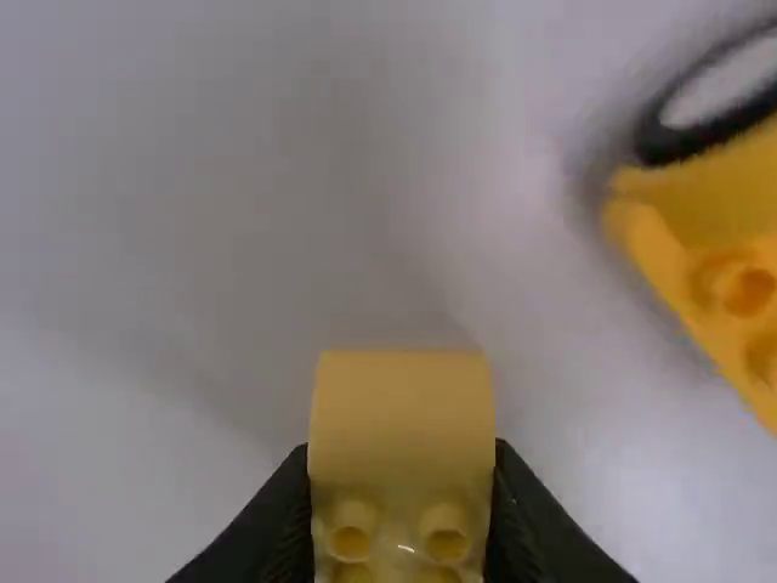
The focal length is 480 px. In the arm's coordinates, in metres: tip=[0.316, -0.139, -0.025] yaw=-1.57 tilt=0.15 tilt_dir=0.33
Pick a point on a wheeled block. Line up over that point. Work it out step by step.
Wheeled block: at (718, 261)
Going straight down, the gripper lands at: (401, 468)
Error right in the picture ≈ 0.045 m
Error up in the picture ≈ 0.046 m
Picture right, in the arm's axes = (cos(yaw), sin(yaw)) = (cos(-1.57), sin(-1.57)) = (0.001, -1.000)
Picture up, in the arm's axes = (-sin(yaw), cos(yaw)) = (1.000, 0.001)
Move = error right × picture right + error up × picture up = 0.045 × (0.001, -1.000) + 0.046 × (1.000, 0.001) = (0.046, -0.045) m
New position = tip + move = (0.316, -0.139) + (0.046, -0.045) = (0.362, -0.184) m
Length of the move = √(0.046² + (-0.045)²) = 0.064 m
Lined up before the move (within 0.02 m)? 0.064 ≥ 0.02, so no
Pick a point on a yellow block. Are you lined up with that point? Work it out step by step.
Yellow block: at (402, 419)
Going straight down, the gripper lands at: (401, 468)
Error right in the picture ≈ 0.001 m
Error up in the picture ≈ 0.018 m
Picture right, in the arm's axes = (cos(yaw), sin(yaw)) = (cos(-1.57), sin(-1.57)) = (0.001, -1.000)
Picture up, in the arm's axes = (-sin(yaw), cos(yaw)) = (1.000, 0.001)
Move = error right × picture right + error up × picture up = 0.001 × (0.001, -1.000) + 0.018 × (1.000, 0.001) = (0.018, -0.001) m
New position = tip + move = (0.316, -0.139) + (0.018, -0.001) = (0.334, -0.140) m
Length of the move = √(0.018² + (-0.001)²) = 0.018 m
Lined up (within 0.02 m)? 0.018 < 0.02, so yes
